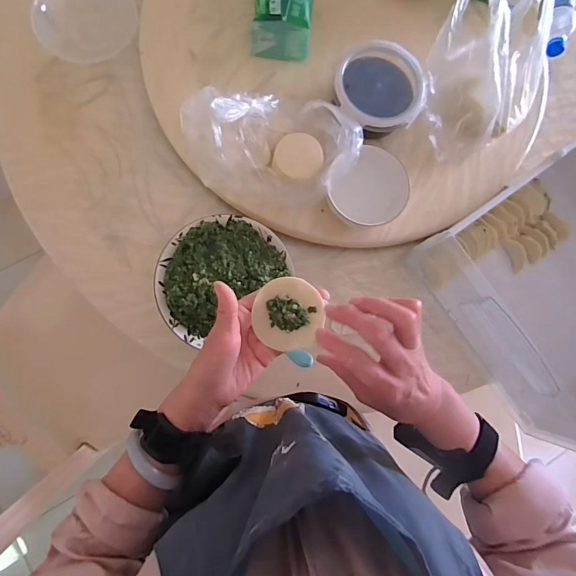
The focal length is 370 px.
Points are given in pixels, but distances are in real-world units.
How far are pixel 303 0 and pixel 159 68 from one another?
257 millimetres

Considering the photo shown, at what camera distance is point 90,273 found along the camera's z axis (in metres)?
0.607

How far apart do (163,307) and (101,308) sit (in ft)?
0.430

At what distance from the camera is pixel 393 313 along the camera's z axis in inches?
12.16

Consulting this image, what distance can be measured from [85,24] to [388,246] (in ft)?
2.209

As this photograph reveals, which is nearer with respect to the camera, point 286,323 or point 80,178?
point 286,323

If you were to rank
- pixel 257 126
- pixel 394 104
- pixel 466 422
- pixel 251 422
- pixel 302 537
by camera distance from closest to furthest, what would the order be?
1. pixel 302 537
2. pixel 466 422
3. pixel 251 422
4. pixel 257 126
5. pixel 394 104

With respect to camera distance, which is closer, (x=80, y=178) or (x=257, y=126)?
(x=257, y=126)

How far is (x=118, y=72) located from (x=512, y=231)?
0.758 meters

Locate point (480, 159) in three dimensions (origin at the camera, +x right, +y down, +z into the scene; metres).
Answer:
(0.346, -0.232, 0.689)

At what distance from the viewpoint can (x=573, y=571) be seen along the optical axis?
32.3 centimetres

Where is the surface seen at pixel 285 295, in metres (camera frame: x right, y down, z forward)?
(-0.004, 0.007, 0.377)

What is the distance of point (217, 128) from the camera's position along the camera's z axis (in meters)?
0.495

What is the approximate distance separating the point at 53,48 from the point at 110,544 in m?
0.749

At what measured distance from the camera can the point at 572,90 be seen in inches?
30.34

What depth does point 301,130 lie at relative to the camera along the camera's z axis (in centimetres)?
59.2

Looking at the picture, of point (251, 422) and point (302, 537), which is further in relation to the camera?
point (251, 422)

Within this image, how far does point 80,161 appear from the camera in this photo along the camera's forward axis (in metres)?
0.629

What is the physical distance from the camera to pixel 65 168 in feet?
2.030

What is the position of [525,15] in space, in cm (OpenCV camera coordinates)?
(35.4, -40.7, 57.4)

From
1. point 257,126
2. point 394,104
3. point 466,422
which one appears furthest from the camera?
point 394,104

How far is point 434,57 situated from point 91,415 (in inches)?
38.57

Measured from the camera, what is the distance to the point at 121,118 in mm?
657
